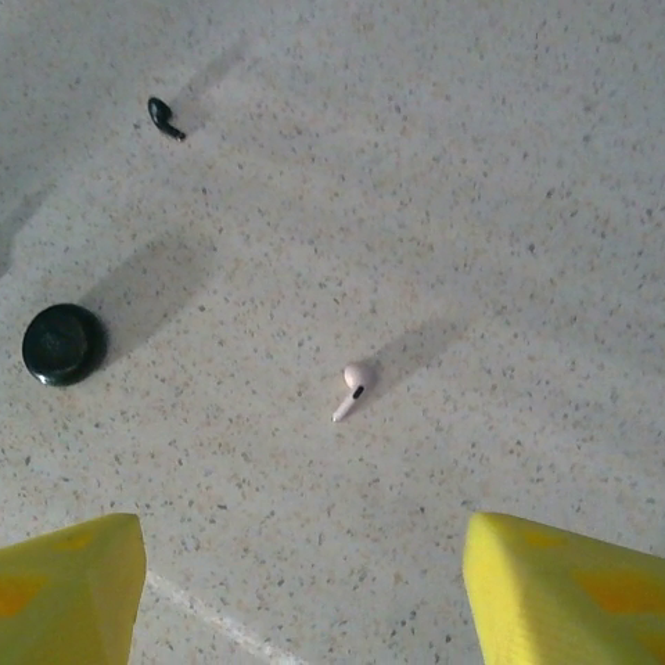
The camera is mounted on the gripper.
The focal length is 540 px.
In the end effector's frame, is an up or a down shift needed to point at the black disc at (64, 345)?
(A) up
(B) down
(B) down
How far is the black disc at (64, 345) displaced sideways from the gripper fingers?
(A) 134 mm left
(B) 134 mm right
(A) 134 mm left
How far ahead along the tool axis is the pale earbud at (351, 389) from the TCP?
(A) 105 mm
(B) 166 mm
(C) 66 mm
(B) 166 mm
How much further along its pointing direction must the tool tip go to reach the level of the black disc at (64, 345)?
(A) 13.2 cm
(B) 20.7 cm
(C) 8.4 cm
(B) 20.7 cm
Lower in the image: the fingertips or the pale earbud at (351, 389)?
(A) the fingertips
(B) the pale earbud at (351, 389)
(A) the fingertips
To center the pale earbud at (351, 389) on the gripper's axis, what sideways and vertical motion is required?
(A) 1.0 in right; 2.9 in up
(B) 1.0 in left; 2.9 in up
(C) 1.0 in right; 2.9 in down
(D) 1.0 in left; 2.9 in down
(C) 1.0 in right; 2.9 in down
